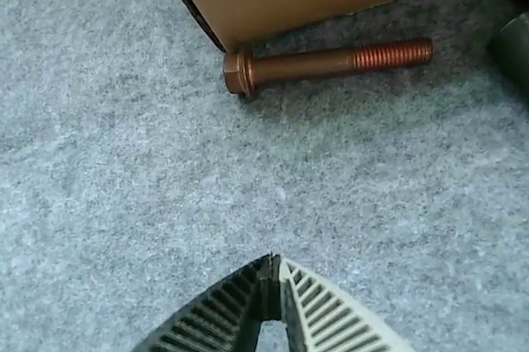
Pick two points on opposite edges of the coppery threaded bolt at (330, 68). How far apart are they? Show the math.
True size ≈ 6.8 cm
Endpoints: (224, 76), (428, 61)
Apparent size = sqrt((428 - 224)^2 + (76 - 61)^2) = 205 px
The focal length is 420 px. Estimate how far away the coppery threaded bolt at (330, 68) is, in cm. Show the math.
Depth = focal length * true size / apparent size = 420 * 6.8 / 205 = 13.9 cm
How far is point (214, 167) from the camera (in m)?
0.148
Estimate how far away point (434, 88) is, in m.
0.139
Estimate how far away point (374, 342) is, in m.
0.092
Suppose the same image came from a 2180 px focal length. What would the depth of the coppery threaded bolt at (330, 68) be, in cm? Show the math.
Depth = focal length * true size / apparent size = 2180 * 6.8 / 205 = 72.3 cm
